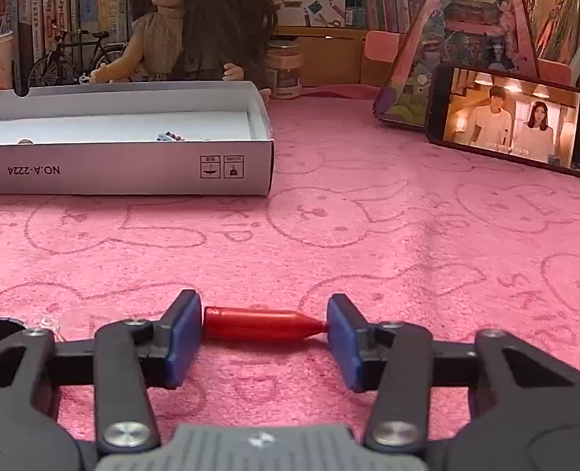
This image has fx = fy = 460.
how far apart pixel 436,445 and the phone at pixel 510,123 39.5 cm.
Depth estimate for the red crayon at pixel 260,323, please. 16.2 cm.
What is the distance between the camera and pixel 49,252? 20.9 cm.
How far is the red crayon at pixel 260,323 to pixel 136,15? 51.3 cm.
Check which of pixel 386,261 and the phone at pixel 510,123 is farther from the camera. The phone at pixel 510,123.
